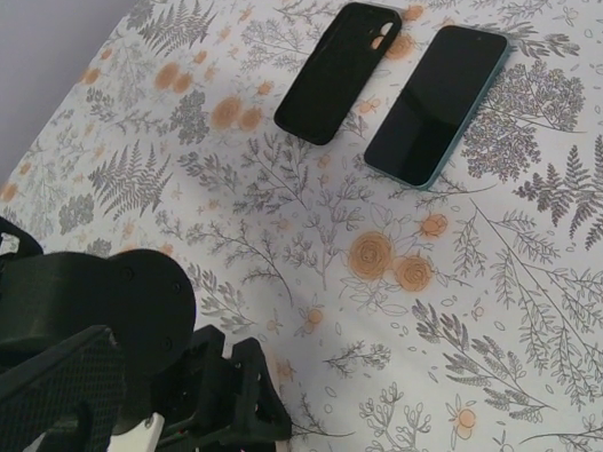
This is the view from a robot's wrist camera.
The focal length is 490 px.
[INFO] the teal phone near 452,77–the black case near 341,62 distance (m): 0.125
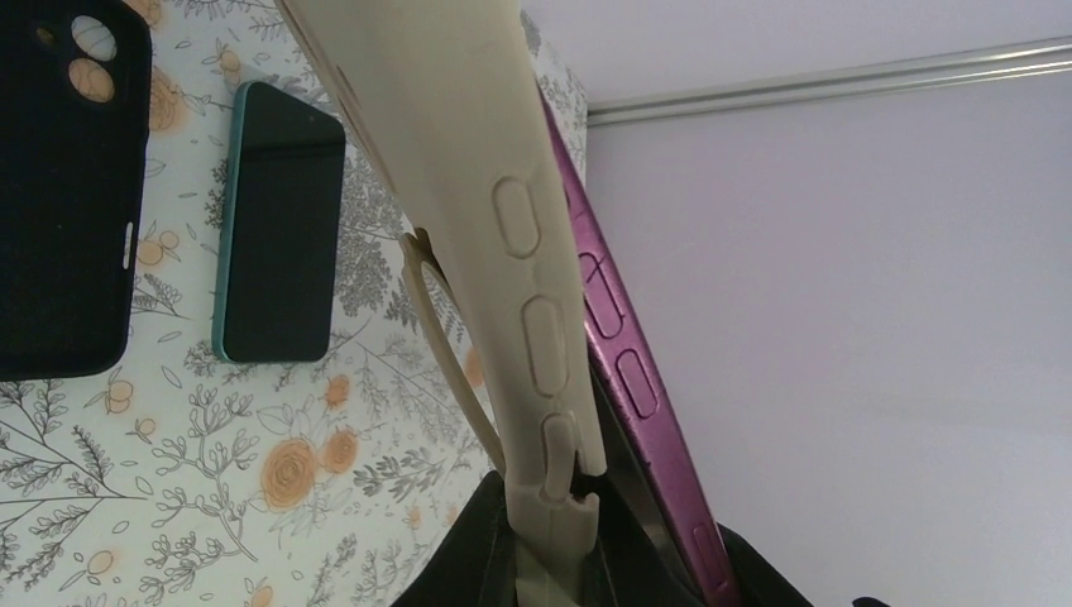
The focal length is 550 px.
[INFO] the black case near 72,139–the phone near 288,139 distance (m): 0.102
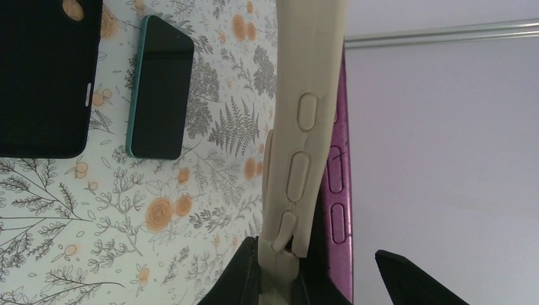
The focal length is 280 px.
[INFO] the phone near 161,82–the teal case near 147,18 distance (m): 0.062
